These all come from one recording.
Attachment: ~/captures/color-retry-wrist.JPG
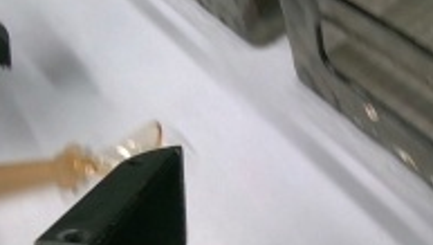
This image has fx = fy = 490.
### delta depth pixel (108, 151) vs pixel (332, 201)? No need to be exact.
61 mm

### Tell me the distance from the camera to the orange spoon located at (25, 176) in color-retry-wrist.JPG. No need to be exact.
265 mm

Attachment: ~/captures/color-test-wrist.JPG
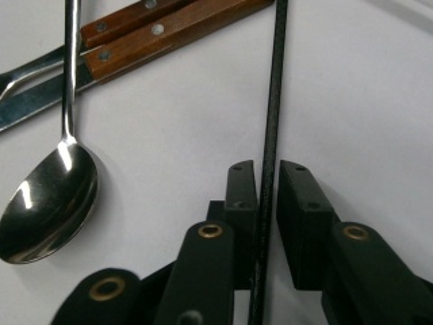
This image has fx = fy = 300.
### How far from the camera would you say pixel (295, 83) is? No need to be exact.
129 mm

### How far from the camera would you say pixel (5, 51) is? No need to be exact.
160 mm

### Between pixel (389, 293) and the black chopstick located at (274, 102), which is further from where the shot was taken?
the black chopstick located at (274, 102)

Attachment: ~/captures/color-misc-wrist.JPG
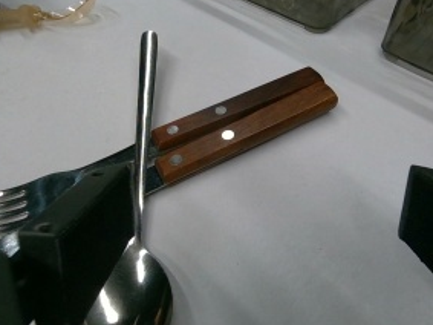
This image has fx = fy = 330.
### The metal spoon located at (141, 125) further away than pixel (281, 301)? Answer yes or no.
yes

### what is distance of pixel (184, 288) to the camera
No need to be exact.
128 mm

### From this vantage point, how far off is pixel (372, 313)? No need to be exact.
116 mm

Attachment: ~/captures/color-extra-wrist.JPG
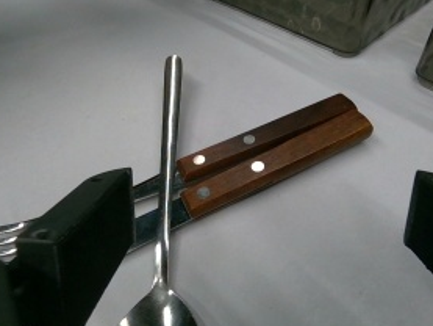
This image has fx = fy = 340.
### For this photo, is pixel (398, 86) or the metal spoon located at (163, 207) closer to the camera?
the metal spoon located at (163, 207)

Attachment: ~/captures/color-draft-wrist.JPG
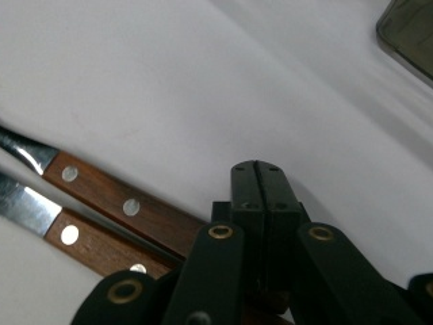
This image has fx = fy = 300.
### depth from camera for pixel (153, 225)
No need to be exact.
86 mm

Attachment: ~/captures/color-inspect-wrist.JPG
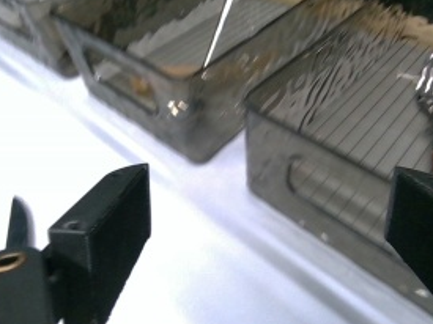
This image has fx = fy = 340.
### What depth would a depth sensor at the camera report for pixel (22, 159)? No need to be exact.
275 mm

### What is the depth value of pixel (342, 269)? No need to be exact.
191 mm

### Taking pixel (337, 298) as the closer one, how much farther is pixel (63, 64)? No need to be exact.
150 mm

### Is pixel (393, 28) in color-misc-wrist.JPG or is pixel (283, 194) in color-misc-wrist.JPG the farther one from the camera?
pixel (393, 28) in color-misc-wrist.JPG

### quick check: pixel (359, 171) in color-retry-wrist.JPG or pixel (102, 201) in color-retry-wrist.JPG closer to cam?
pixel (102, 201) in color-retry-wrist.JPG

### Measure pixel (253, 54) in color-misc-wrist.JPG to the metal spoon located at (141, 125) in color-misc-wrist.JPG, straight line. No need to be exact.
88 mm

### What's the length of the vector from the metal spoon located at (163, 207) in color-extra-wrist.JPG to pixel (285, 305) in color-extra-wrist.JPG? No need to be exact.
64 mm

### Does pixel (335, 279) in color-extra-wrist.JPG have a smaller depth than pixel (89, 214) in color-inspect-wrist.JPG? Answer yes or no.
no

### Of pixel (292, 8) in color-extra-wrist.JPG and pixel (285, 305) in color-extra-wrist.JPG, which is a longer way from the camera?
pixel (292, 8) in color-extra-wrist.JPG

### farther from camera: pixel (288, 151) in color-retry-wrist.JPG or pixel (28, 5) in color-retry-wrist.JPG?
pixel (28, 5) in color-retry-wrist.JPG

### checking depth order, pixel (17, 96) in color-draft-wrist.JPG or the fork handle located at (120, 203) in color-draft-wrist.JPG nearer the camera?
the fork handle located at (120, 203) in color-draft-wrist.JPG

